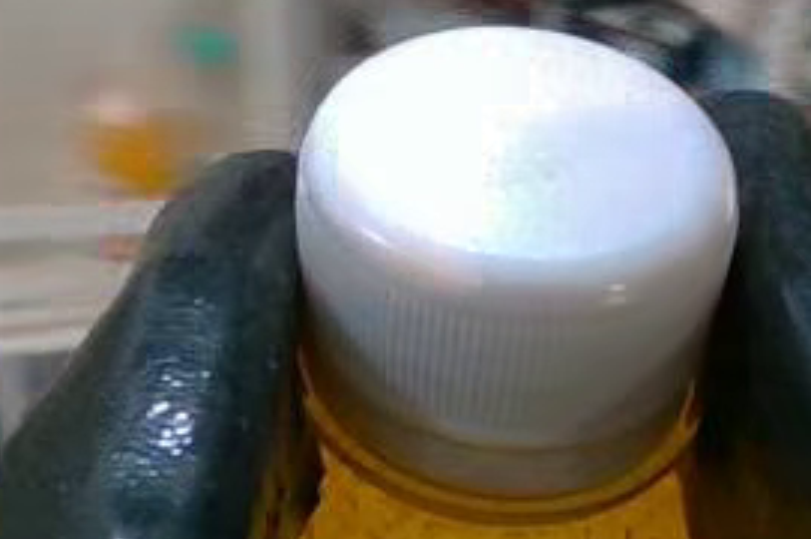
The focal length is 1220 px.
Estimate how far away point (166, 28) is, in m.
0.875
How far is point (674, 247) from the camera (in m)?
0.071
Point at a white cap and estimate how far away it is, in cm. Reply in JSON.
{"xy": [516, 214], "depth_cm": 7.2}
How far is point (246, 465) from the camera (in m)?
0.062
